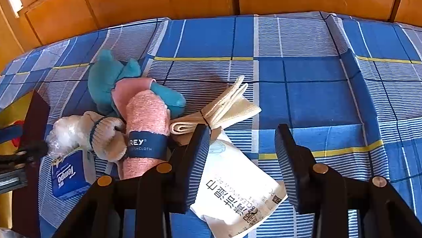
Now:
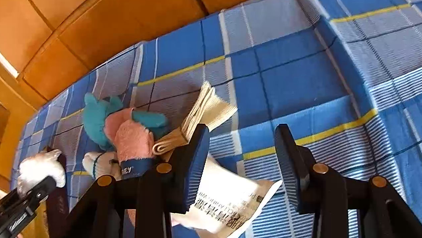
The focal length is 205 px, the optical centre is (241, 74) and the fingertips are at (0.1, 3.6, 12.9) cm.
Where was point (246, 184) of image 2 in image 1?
[268, 180]
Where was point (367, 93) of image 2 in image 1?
[377, 126]
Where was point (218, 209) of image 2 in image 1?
[237, 201]
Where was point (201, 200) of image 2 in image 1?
[222, 189]
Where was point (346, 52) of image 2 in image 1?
[364, 86]
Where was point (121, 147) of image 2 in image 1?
[135, 116]
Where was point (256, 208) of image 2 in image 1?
[271, 207]
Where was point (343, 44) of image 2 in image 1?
[363, 79]
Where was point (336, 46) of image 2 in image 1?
[356, 80]
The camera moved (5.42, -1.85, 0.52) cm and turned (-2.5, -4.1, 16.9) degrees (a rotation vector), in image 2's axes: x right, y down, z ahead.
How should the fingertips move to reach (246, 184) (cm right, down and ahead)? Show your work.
Same point in image 1: (268, 180)
Lens distortion: too large to triangulate
Estimated depth: about 15.1 cm
Right of the camera: about 0.4 cm
Down from the camera: about 8.9 cm
From the fingertips = (right, down, depth) - fingertips = (0.4, 8.9, 15.1) - (0.1, 3.6, 12.9) = (0.3, 5.3, 2.2) cm
If I closed now, would that point be between the fingertips? no
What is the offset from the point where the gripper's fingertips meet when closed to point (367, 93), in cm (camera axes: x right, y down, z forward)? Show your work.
Same point in image 1: (377, 126)
Lens distortion: too large to triangulate
Estimated depth: about 18.2 cm
Right of the camera: about 12.9 cm
Down from the camera: about 1.9 cm
From the fingertips = (right, down, depth) - fingertips = (12.9, 1.9, 18.2) - (0.1, 3.6, 12.9) = (12.8, -1.7, 5.3) cm
If I closed now, would that point be between the fingertips? no
